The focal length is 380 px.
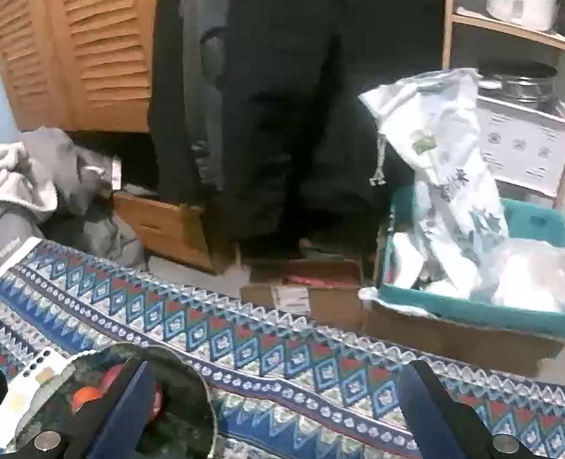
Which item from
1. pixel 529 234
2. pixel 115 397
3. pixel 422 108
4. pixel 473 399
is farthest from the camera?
pixel 529 234

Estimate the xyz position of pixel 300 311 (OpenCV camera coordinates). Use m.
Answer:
(0.038, 0.174, 0.800)

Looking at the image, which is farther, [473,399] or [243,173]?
[243,173]

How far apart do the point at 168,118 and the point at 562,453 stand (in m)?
0.795

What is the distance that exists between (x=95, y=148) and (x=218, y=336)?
0.843m

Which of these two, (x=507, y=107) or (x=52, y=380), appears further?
(x=507, y=107)

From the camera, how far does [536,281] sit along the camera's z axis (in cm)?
49.8

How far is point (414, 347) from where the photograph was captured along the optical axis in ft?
1.882

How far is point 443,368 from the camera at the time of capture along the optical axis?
377 millimetres

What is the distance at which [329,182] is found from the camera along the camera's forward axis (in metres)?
0.683

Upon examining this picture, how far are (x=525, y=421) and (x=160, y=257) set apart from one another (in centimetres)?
103.3

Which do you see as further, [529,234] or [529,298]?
[529,234]

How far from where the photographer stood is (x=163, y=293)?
0.505 metres

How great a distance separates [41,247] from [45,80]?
569 millimetres

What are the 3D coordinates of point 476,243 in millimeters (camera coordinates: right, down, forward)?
(301, 16, 539)

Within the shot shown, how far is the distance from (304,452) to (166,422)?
15.6 centimetres

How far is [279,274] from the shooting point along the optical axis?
90.9 cm

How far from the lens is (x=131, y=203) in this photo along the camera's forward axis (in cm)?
102.0

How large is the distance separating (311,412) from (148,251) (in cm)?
88.7

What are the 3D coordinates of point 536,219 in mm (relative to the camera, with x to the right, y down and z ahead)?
(500, -31, 634)

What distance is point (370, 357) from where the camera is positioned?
0.400 metres

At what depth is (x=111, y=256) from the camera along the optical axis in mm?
994

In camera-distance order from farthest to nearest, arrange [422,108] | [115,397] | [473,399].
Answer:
[422,108] > [473,399] > [115,397]
